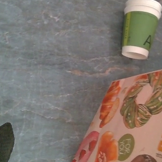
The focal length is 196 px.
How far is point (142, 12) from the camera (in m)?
0.439
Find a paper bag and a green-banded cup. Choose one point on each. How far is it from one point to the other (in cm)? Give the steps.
Paper bag: pixel (161, 117), depth ≈ 25.1 cm
Green-banded cup: pixel (140, 29), depth ≈ 43.7 cm
Gap in the image plane ≈ 15.1 cm
Depth gap = 43.7 - 25.1 = 18.6 cm
Total distance = √(gap in the image plane² + depth gap²) = √(15.1² + 18.6²) = 24.0 cm
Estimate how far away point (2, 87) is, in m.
0.358
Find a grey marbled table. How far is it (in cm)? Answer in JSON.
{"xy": [18, 32], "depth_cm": 38.5}
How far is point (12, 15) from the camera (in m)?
0.386
